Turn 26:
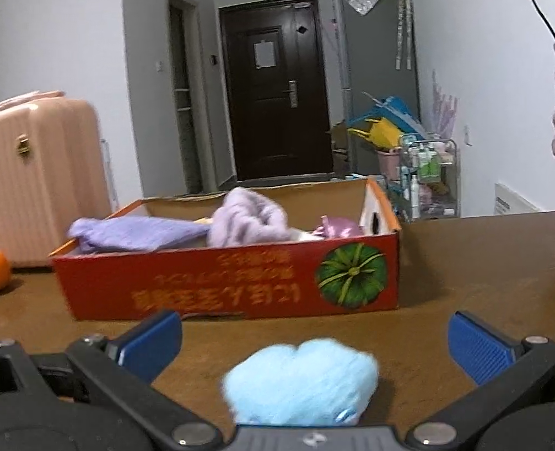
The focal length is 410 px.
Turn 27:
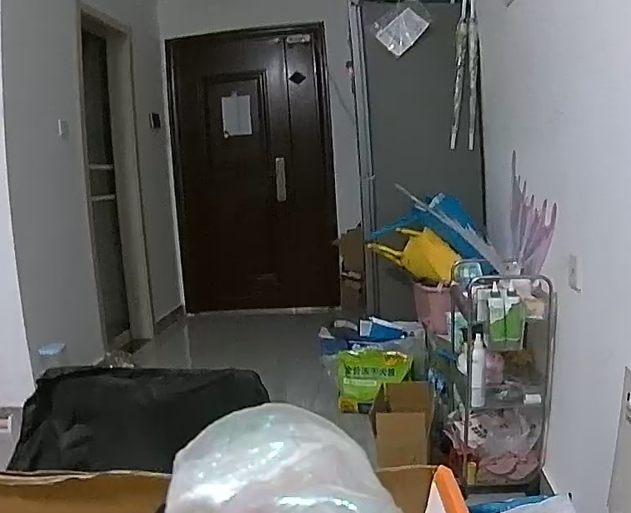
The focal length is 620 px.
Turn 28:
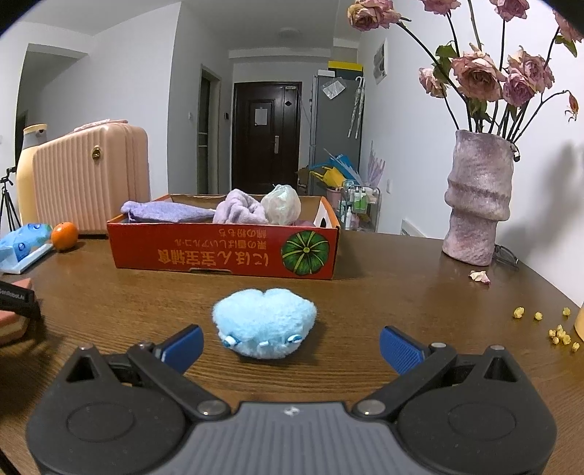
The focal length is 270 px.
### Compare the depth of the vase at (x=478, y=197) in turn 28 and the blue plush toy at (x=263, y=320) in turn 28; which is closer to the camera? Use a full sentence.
The nearer to the camera, of the vase at (x=478, y=197) in turn 28 and the blue plush toy at (x=263, y=320) in turn 28, is the blue plush toy.

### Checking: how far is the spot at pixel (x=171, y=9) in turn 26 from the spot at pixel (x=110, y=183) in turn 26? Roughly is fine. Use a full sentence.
Taking depth into account, the spot at pixel (x=171, y=9) in turn 26 and the spot at pixel (x=110, y=183) in turn 26 are 191 cm apart.

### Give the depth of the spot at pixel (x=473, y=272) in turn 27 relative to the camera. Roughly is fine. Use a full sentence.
The spot at pixel (x=473, y=272) in turn 27 appears at a camera distance of 203 cm.

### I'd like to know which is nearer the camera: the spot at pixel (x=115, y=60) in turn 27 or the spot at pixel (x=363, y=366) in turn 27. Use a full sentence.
Looking at the spot at pixel (x=115, y=60) in turn 27 and the spot at pixel (x=363, y=366) in turn 27, the camera sits closer to the spot at pixel (x=363, y=366) in turn 27.

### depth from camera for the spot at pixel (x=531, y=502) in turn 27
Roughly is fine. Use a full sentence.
The distance from the camera to the spot at pixel (x=531, y=502) in turn 27 comes out to 150 cm.

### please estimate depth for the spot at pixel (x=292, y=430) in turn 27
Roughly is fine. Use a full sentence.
The camera depth at the spot at pixel (x=292, y=430) in turn 27 is 13 cm.

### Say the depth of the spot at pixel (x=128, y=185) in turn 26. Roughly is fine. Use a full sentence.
The spot at pixel (x=128, y=185) in turn 26 has a depth from the camera of 282 cm.

